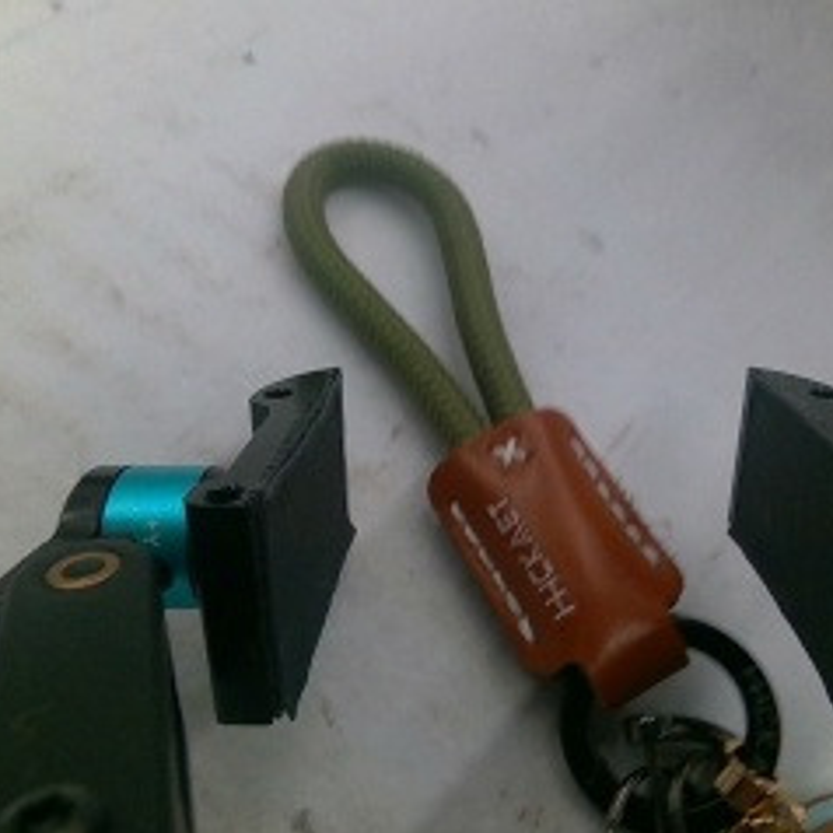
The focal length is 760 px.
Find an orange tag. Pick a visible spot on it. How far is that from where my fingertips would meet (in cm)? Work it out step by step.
Where the fingertips would meet: pixel (541, 470), depth ≈ 11.4 cm
Orange tag: pixel (575, 572), depth ≈ 10.0 cm
Forward = object depth - fingertip depth = 10.0 - 11.4 = -1.4 cm
Right of the fingertips ≈ 0.3 cm
Down from the fingertips ≈ 1.2 cm
Distance = √(forward² + right² + down²) = √((-1.4)² + 0.3² + 1.2²) = 1.9 cm
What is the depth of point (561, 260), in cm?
14.7
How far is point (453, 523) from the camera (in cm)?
10.7
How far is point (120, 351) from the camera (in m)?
0.119
